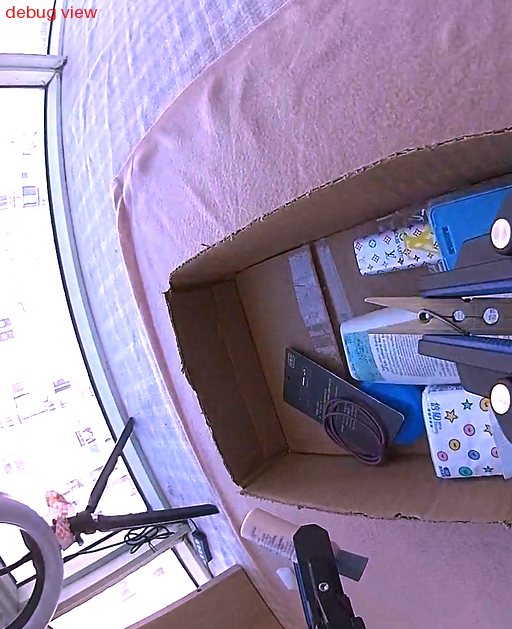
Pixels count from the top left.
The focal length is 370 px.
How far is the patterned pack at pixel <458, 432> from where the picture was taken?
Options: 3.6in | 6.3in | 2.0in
6.3in

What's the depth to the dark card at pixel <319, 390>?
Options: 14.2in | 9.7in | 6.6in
9.7in

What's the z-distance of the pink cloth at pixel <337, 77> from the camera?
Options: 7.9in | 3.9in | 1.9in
7.9in

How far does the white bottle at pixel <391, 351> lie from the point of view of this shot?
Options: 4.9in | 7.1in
7.1in

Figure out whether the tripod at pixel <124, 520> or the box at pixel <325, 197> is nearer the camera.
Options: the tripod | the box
the box

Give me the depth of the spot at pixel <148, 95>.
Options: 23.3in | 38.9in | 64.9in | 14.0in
14.0in

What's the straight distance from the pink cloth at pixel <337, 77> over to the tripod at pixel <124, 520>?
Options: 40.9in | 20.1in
20.1in

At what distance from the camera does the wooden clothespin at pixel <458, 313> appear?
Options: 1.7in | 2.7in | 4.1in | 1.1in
4.1in

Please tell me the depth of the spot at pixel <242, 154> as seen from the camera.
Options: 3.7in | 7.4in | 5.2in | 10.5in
10.5in

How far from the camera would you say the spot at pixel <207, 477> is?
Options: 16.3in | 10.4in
16.3in

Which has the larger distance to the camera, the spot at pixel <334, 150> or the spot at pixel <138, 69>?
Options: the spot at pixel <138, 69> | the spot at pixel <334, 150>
the spot at pixel <138, 69>

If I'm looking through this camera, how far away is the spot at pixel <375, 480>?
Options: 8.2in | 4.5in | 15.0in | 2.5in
8.2in

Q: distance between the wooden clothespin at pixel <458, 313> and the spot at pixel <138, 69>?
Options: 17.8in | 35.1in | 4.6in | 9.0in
17.8in

